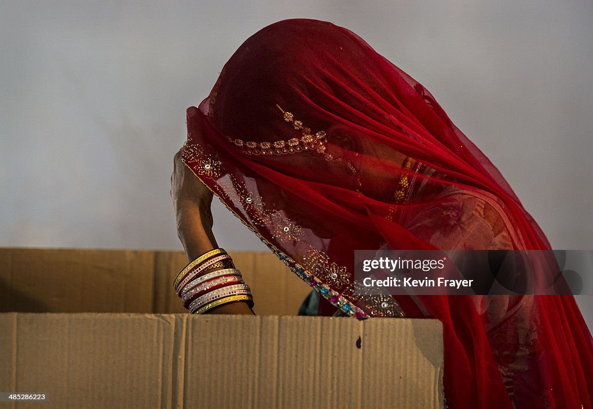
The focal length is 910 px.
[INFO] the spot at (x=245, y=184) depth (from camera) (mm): 921
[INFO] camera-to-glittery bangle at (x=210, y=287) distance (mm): 878
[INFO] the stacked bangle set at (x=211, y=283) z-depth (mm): 879
